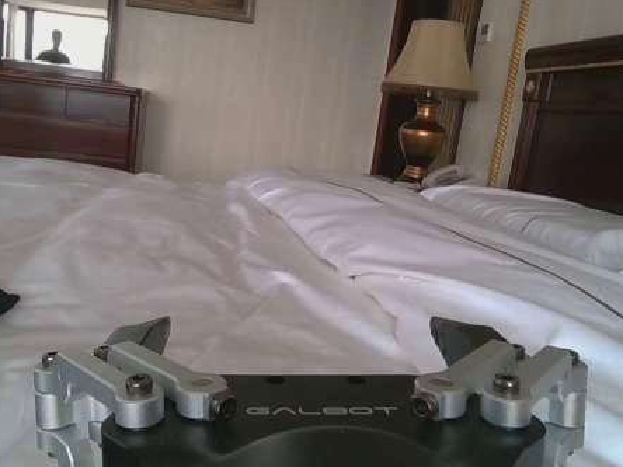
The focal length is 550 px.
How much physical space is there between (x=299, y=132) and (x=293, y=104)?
19.2 cm

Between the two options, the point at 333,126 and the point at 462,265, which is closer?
the point at 462,265

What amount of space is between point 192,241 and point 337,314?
30.3 centimetres

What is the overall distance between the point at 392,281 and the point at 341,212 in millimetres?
287

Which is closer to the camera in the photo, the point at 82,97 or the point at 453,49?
the point at 453,49

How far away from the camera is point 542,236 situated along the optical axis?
1322mm

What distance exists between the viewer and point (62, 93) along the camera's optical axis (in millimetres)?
2890

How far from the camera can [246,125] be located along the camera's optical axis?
361.8 cm

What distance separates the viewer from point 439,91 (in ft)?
7.863

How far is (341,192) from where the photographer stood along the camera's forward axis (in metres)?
1.108

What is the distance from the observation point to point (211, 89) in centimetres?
351.5

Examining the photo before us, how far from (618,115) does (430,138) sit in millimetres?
903

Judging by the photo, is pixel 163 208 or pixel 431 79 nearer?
pixel 163 208

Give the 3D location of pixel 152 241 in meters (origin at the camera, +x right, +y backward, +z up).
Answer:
(-0.242, -0.823, -0.013)

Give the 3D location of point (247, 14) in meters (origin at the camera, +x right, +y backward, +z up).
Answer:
(-0.411, -3.446, 1.413)

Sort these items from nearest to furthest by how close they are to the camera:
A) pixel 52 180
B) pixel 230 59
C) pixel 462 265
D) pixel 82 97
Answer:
pixel 462 265
pixel 52 180
pixel 82 97
pixel 230 59

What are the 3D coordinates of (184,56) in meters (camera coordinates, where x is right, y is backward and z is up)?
(-0.817, -3.433, 1.139)

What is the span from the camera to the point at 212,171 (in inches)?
143.38

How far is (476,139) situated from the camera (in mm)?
2506

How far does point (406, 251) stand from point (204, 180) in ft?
10.038

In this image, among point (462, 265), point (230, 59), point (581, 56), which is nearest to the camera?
point (462, 265)

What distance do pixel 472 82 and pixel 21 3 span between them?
2644 mm

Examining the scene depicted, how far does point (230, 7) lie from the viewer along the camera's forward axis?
3414 millimetres
